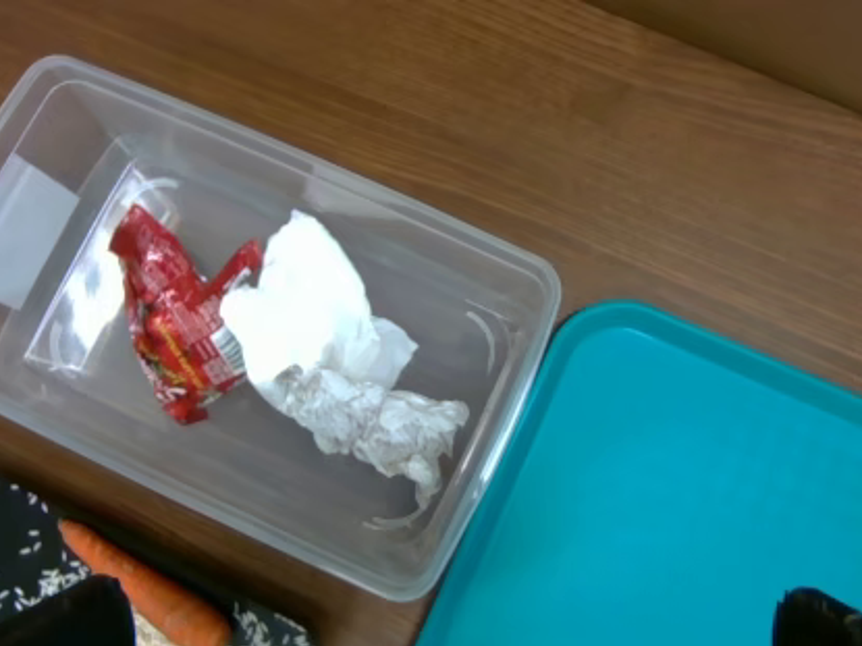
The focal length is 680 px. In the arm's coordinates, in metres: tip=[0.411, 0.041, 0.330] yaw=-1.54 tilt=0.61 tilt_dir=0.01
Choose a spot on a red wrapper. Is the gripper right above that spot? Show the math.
Red wrapper: pixel (187, 345)
Spot straight below the gripper: (447, 517)
Error right in the image ≈ -0.158 m
Error up in the image ≈ 0.099 m
Image right, in the arm's axes = (cos(yaw), sin(yaw)) = (cos(-1.54), sin(-1.54)) = (0.031, -1.000)
Image up, in the arm's axes = (-sin(yaw), cos(yaw)) = (1.000, 0.031)
Move = error right × image right + error up × image up = -0.158 × (0.031, -1.000) + 0.099 × (1.000, 0.031) = (0.094, 0.161) m
Goal = tip + move = (0.411, 0.041) + (0.094, 0.161) = (0.505, 0.202) m
Length of the move = √(0.094² + 0.161²) = 0.186 m
Lined up (within 0.02 m)? 0.186 ≥ 0.02, so no
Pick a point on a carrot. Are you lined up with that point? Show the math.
Carrot: pixel (183, 615)
Spot straight below the gripper: (447, 517)
Error right in the image ≈ -0.155 m
Error up in the image ≈ -0.060 m
Image right, in the arm's axes = (cos(yaw), sin(yaw)) = (cos(-1.54), sin(-1.54)) = (0.031, -1.000)
Image up, in the arm's axes = (-sin(yaw), cos(yaw)) = (1.000, 0.031)
Move = error right × image right + error up × image up = -0.155 × (0.031, -1.000) + (-0.060) × (1.000, 0.031) = (-0.065, 0.153) m
Goal = tip + move = (0.411, 0.041) + (-0.065, 0.153) = (0.346, 0.194) m
Length of the move = √((-0.065)² + 0.153²) = 0.166 m
Lined up (within 0.02 m)? 0.166 ≥ 0.02, so no
